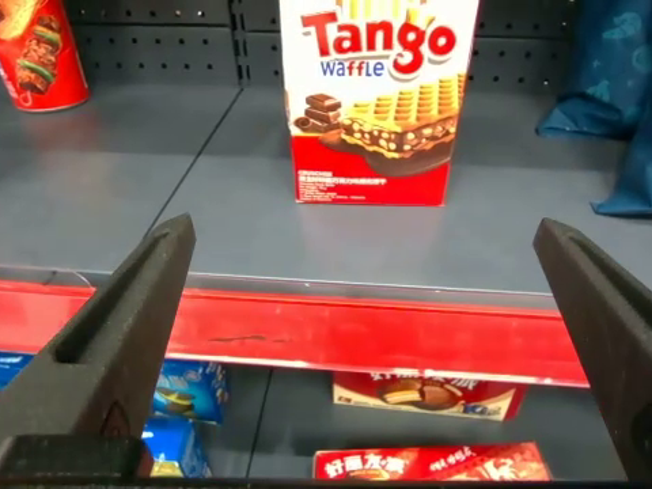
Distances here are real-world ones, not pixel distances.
[request] From pixel (118, 374), how far is pixel (518, 205)?
[reply] Roughly 11 inches
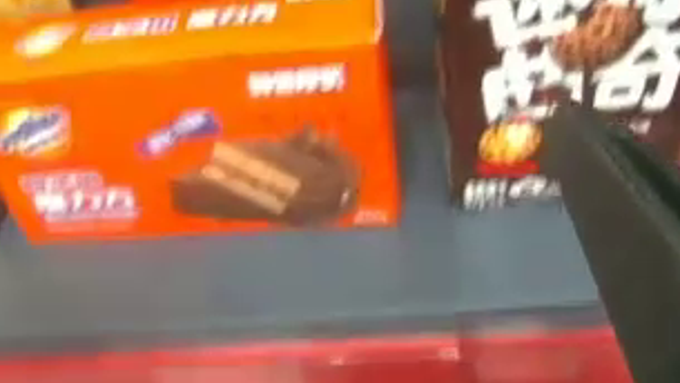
[request] From pixel (562, 303), how far is pixel (373, 41)?
[reply] Roughly 5 inches
